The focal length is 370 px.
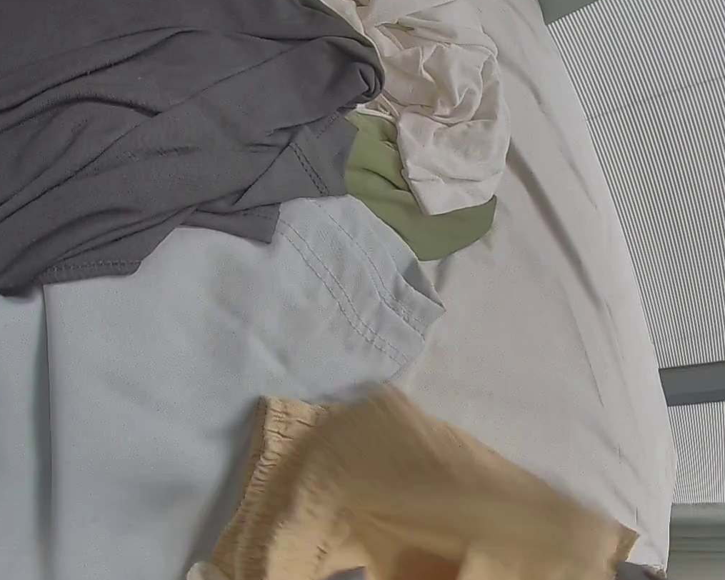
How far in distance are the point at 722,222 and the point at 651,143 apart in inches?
13.37

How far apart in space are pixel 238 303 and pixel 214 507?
86mm

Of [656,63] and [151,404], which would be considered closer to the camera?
[151,404]

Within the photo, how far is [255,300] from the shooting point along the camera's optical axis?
170 millimetres

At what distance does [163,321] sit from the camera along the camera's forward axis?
141 millimetres

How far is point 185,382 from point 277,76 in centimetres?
15.6

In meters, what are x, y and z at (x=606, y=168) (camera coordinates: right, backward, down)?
(0.701, -0.969, -0.410)

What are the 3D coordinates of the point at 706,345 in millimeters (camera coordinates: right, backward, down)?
(1234, -960, 139)

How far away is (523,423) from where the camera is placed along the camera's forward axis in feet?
1.049

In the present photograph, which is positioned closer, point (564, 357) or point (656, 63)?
point (564, 357)

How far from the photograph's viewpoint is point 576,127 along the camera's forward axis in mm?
742

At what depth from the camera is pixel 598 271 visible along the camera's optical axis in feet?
2.007

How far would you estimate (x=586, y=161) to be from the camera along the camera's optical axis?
2.423 feet

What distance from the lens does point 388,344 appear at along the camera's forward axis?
229 millimetres

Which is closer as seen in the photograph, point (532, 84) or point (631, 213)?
point (532, 84)

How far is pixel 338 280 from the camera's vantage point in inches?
7.92

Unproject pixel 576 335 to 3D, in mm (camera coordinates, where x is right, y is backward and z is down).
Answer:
(290, -450, 53)

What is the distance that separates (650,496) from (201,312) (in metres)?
1.023

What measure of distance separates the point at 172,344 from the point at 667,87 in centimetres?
124.5

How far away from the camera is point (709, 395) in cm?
90.4

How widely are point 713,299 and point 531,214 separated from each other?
106.4 centimetres

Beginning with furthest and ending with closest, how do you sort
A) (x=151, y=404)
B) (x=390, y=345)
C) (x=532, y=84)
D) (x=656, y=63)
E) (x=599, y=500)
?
(x=656, y=63), (x=532, y=84), (x=599, y=500), (x=390, y=345), (x=151, y=404)

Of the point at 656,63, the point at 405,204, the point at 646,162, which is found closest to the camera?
the point at 405,204
